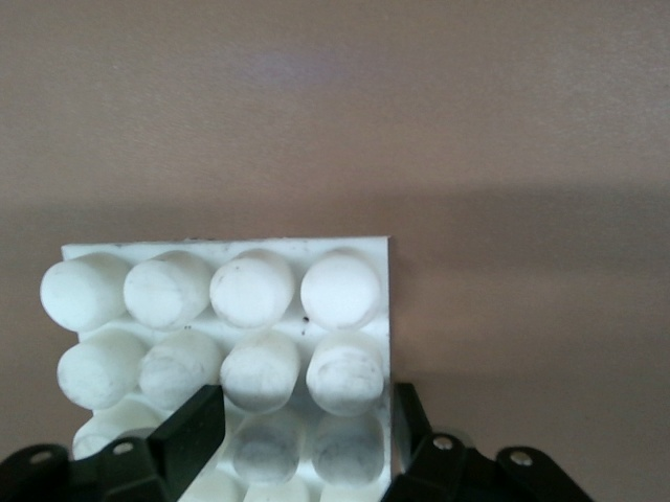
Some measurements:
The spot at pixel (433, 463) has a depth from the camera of 103mm.
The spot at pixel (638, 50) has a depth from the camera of 128mm.
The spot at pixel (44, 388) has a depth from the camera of 176mm.
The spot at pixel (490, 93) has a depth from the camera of 135mm.
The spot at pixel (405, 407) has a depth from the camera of 133mm.
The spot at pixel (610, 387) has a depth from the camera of 152mm.
